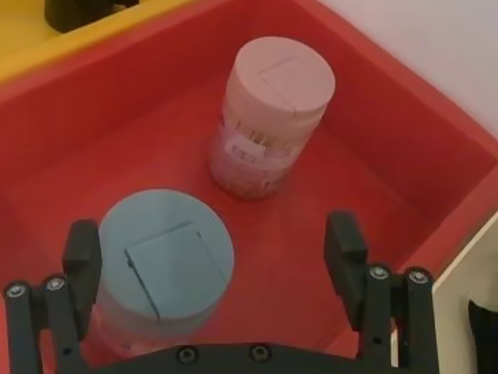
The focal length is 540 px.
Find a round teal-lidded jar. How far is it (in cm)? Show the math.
Location: (162, 270)
Edges: (163, 339), (168, 189)
Size in the image = √((168 − 163)² + (339 − 189)²) = 150 px
Actual size ≈ 5.1 cm
Distance from the camera = focal length × actual size ÷ size in the image = 540 × 5.1 ÷ 150 = 18.4 cm
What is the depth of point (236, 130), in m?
0.26
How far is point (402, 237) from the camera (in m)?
0.30
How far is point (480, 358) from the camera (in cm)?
25.9
